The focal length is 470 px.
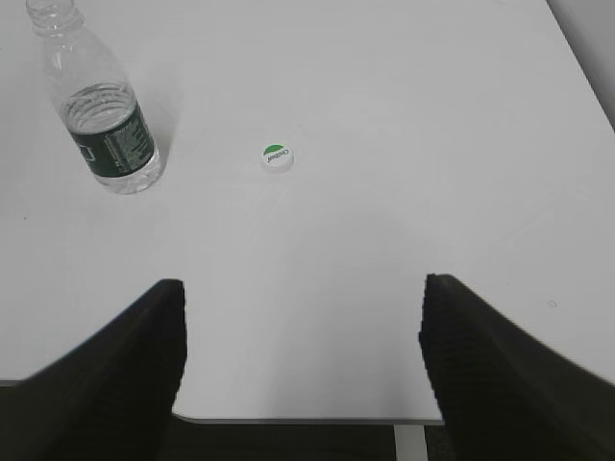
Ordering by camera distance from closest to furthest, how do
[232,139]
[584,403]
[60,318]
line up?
[584,403] < [60,318] < [232,139]

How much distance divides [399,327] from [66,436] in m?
0.306

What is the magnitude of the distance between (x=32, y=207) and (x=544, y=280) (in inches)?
16.69

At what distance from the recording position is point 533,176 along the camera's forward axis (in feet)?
1.426

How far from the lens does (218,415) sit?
310 millimetres

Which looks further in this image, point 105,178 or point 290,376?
point 105,178

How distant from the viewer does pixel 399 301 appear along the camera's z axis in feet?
1.179

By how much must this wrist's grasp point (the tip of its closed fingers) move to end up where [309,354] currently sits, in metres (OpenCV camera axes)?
(0.001, 0.075, 0.213)

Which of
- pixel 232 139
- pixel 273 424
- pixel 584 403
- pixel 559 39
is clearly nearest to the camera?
pixel 584 403

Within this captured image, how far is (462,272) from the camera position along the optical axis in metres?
0.375

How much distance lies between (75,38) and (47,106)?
0.188 meters

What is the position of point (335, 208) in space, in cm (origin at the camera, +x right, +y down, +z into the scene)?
(2.3, -0.4, 41.0)

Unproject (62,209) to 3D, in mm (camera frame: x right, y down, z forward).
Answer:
(-209, -3, 403)

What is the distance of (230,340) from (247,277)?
2.04 inches

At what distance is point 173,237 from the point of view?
1.277 feet

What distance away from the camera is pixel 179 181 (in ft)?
1.395

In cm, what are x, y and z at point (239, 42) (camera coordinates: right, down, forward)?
(-8.1, -19.7, 54.7)

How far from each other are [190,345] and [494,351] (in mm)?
288

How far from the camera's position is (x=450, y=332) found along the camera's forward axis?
102 millimetres

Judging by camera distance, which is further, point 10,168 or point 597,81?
point 597,81

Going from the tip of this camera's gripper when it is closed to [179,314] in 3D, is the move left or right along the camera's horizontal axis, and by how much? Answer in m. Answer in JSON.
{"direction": "left", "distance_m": 0.030}

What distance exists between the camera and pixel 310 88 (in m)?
0.502

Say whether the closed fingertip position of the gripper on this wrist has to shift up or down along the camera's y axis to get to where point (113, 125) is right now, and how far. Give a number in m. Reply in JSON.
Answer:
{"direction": "up", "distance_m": 0.090}

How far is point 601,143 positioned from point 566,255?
0.146 meters

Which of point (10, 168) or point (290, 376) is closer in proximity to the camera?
point (290, 376)

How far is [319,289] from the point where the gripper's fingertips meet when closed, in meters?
0.245

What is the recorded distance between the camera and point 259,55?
53.3 cm
